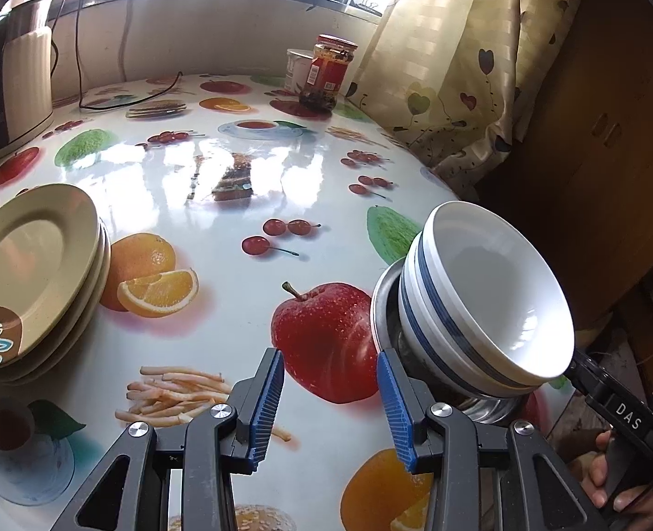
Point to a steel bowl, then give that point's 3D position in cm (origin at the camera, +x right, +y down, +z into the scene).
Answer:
(383,307), at (3.0, 2.2, 14.7)

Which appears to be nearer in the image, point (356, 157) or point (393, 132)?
point (356, 157)

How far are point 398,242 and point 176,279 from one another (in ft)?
0.621

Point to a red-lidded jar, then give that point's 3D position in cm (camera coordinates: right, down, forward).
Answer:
(330, 73), at (0.6, -30.7, 37.9)

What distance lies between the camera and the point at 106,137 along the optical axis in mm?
242

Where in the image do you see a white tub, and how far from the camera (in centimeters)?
(300,68), 42.1 centimeters

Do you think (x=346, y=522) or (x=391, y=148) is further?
(x=391, y=148)

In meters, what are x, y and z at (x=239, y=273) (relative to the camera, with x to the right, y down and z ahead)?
(-0.058, 0.005, 0.183)

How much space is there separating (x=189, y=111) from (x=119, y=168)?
0.162 metres

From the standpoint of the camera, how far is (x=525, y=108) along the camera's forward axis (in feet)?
2.244

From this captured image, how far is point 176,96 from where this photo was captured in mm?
356

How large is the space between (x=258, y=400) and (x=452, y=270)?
0.126 m

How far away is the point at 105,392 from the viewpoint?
10.6cm

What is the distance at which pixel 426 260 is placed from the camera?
11.5 centimetres

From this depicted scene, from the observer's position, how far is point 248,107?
0.374 meters

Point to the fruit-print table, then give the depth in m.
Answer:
[219, 196], 0.226 m

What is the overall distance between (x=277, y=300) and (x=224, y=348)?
4.7cm

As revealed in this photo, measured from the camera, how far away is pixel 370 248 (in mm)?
238

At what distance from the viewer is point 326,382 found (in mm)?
153

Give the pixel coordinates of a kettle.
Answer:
(20, 89)

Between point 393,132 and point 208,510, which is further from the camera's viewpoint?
point 393,132

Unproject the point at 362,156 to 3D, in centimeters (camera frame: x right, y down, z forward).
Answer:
(4.7, -14.3, 35.3)
